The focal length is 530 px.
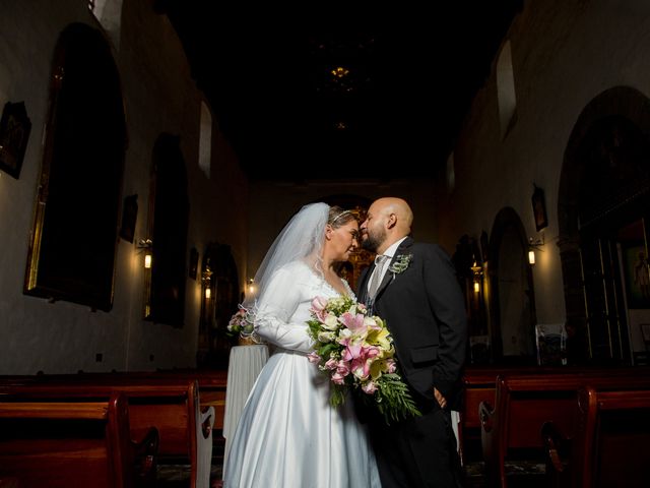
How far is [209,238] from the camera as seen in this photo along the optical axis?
43.3ft

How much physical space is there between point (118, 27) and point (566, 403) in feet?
24.6

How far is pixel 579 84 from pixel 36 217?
7.11m

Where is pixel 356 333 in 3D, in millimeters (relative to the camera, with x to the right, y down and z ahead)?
(139, 392, 2295)

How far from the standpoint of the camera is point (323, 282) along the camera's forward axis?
2924mm

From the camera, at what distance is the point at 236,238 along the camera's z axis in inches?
653

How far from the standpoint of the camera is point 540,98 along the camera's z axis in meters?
8.88

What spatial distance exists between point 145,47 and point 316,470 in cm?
815

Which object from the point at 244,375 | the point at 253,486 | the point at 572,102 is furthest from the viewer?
the point at 572,102

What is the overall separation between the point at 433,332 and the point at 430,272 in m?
0.30

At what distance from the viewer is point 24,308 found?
517 centimetres

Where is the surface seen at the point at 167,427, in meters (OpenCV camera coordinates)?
(-1.09, 1.26, 3.62)

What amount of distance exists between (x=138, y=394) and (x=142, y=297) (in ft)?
17.3

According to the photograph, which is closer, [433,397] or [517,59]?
[433,397]

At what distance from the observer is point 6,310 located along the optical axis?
4.84m

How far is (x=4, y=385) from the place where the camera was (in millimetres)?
3227

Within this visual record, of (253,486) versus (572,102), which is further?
(572,102)

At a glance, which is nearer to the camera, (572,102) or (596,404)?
(596,404)

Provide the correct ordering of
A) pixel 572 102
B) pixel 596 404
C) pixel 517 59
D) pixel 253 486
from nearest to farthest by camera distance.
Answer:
pixel 596 404, pixel 253 486, pixel 572 102, pixel 517 59

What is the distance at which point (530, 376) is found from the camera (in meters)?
3.57

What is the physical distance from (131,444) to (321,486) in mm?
900

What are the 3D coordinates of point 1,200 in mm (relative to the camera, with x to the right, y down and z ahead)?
(-2914, -389, 4742)

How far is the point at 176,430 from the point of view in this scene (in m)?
3.62
